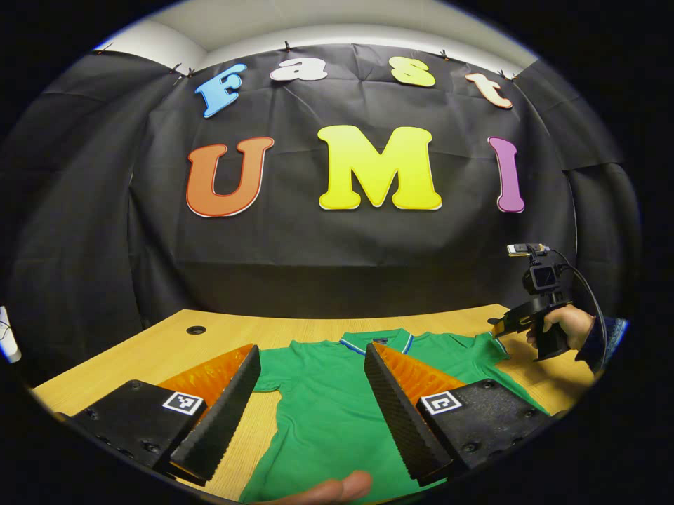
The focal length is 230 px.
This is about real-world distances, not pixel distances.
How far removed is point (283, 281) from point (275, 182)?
0.31 m

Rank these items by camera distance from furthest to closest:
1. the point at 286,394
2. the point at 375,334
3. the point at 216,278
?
1. the point at 216,278
2. the point at 375,334
3. the point at 286,394

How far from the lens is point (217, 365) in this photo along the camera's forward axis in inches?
3.90

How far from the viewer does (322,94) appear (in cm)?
57.9

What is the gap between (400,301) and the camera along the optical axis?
605 millimetres

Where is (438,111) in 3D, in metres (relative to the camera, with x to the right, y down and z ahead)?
(0.358, -0.540, 0.560)

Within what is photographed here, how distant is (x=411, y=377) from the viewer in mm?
97

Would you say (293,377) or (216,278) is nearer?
(293,377)

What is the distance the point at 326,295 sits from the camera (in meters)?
0.59

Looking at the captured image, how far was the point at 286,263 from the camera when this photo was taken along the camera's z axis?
0.57m

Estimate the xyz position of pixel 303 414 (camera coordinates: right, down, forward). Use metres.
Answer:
(-0.037, 0.238, 0.215)

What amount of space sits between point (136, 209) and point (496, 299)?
1244 mm

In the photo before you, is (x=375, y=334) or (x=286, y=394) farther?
(x=375, y=334)

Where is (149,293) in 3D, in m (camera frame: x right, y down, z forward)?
(-0.645, 0.160, 0.562)

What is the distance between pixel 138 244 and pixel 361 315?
76.6cm

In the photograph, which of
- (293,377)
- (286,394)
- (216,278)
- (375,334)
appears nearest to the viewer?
(286,394)

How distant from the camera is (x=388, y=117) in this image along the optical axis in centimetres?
56.0

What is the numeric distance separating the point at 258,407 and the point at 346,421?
120 mm

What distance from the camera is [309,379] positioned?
0.31 meters

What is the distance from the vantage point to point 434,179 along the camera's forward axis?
556 millimetres

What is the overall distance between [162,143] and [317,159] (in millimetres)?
583

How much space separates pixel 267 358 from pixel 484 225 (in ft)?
2.24

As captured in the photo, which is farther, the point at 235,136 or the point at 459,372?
the point at 235,136
